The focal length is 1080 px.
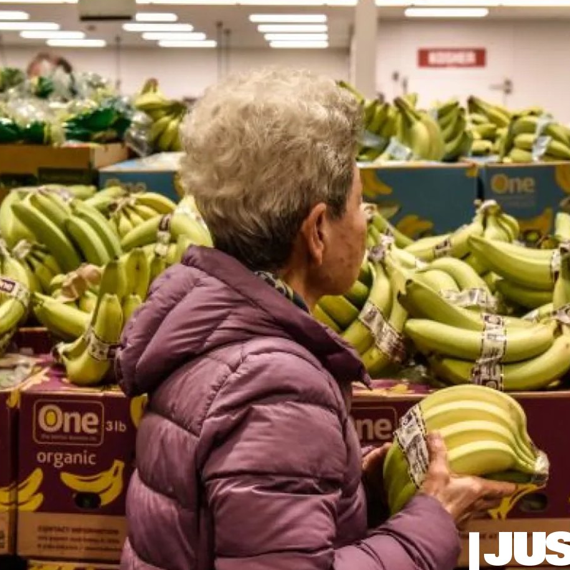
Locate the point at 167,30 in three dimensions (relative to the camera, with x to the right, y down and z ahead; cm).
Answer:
(-161, -348, 1481)

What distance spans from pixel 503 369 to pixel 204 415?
2.59ft

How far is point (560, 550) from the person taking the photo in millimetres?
1923

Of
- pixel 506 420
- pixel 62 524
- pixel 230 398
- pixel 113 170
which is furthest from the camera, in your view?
pixel 113 170

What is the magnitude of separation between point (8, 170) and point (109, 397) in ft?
5.83

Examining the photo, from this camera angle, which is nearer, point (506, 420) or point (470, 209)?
point (506, 420)

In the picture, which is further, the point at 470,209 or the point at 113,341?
the point at 470,209

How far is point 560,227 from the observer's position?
8.25 ft

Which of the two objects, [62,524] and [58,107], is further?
[58,107]

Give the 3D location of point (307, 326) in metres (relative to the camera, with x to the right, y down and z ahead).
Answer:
(0.03, 0.05, 1.37)

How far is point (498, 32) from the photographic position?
14911 millimetres

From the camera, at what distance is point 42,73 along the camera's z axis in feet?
21.2

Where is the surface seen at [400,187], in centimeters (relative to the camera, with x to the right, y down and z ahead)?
(39, -33, 370)

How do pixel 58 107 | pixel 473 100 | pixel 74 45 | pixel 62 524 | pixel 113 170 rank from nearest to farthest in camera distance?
pixel 62 524
pixel 113 170
pixel 58 107
pixel 473 100
pixel 74 45

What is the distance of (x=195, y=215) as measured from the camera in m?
2.48

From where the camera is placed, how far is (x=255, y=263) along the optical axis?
142 cm

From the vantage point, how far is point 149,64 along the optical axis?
17451 millimetres

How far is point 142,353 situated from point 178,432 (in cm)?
17

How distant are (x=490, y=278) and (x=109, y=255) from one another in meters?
0.92

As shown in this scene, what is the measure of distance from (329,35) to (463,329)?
13.9 m

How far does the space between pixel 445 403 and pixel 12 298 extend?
1032 mm

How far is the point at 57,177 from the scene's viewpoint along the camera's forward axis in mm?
3593

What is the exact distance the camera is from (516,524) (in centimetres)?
192
